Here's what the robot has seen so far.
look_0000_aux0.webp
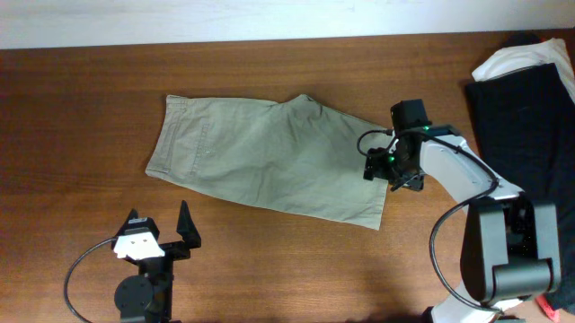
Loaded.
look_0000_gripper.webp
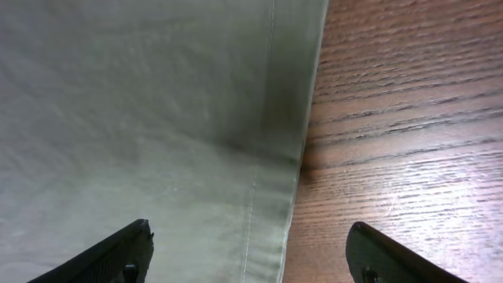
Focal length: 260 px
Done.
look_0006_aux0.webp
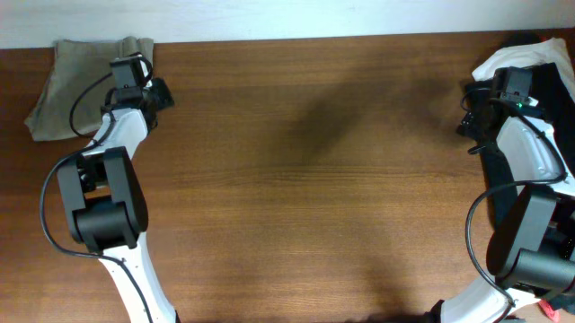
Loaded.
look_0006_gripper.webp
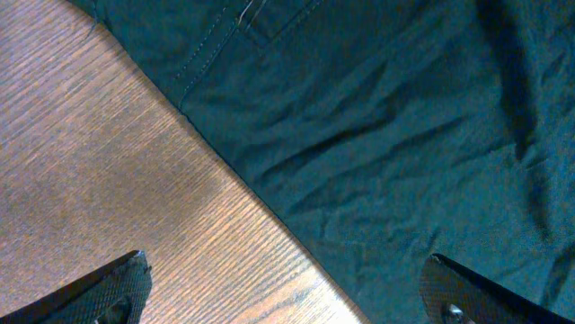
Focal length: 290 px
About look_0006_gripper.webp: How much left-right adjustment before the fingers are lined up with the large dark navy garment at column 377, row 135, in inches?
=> 2.5 to the right
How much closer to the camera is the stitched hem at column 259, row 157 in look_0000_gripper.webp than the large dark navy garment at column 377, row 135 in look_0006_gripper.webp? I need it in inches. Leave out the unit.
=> 3.4
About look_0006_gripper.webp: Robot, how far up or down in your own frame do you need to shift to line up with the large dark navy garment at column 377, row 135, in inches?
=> 0.1 up
